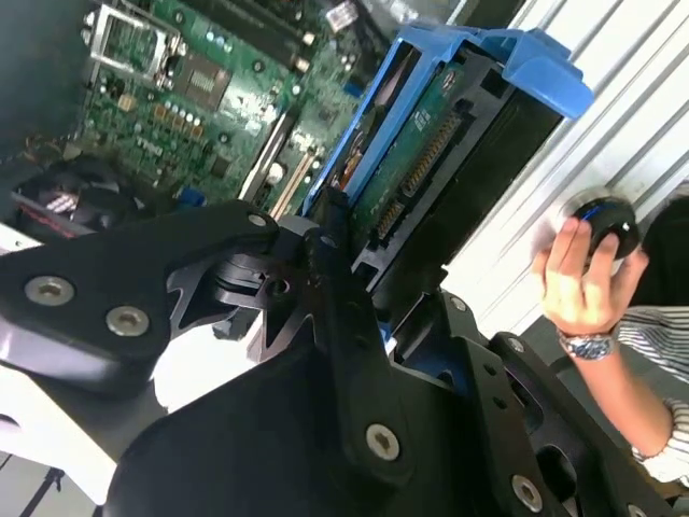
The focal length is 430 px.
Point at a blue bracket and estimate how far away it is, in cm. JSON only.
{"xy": [534, 61], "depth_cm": 9.3}
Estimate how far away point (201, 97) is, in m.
0.391
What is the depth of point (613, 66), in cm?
37.9
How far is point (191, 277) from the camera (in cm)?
9.1
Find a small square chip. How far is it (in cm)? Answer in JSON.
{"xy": [201, 81], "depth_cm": 38.4}
